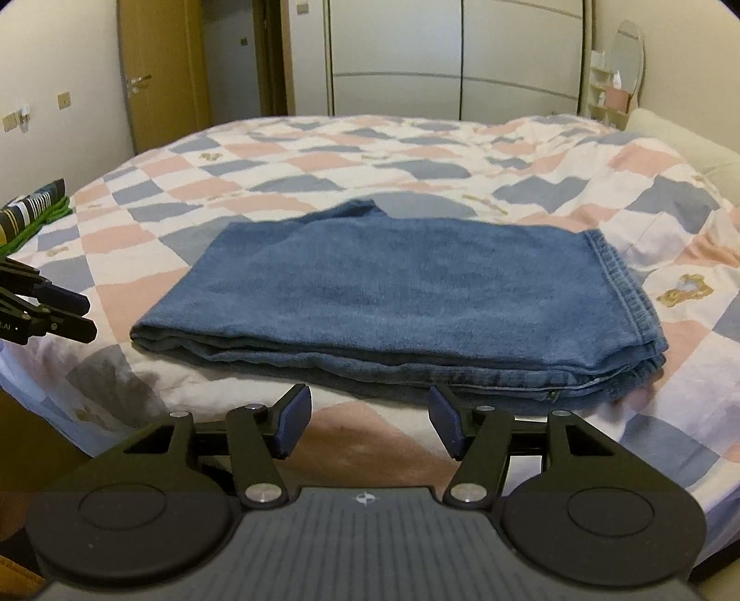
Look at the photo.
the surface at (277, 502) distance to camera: 5.2 cm
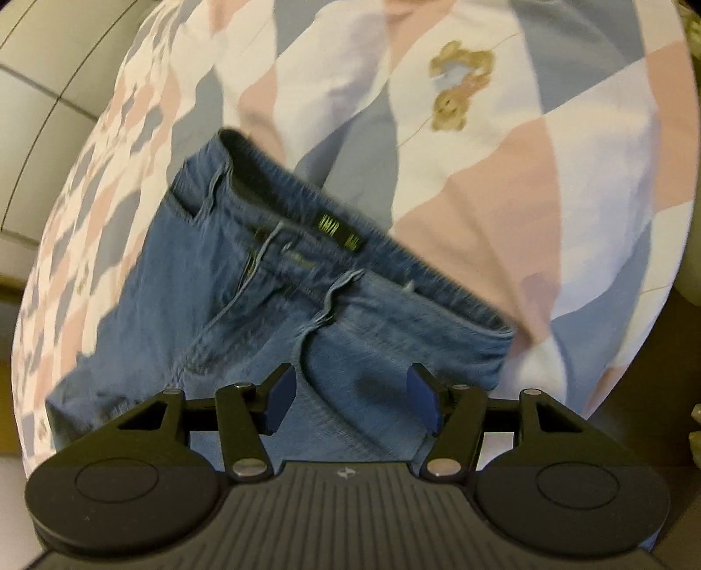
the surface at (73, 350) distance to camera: 41.7 cm
